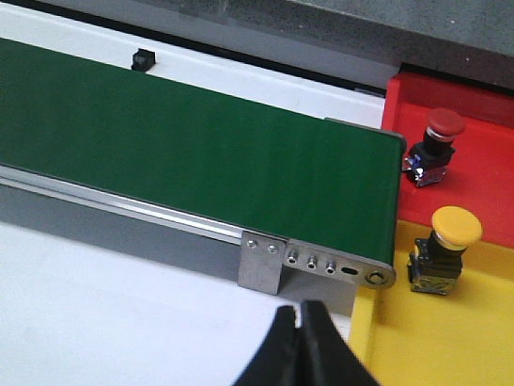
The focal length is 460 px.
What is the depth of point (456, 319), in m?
0.38
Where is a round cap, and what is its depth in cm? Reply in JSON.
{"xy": [458, 228], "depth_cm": 34.6}
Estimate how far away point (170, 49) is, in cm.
60.5
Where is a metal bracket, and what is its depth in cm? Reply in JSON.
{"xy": [261, 251], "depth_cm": 33.9}
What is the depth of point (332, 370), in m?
0.08
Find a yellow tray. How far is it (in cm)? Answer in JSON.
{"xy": [493, 362], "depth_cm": 36.0}
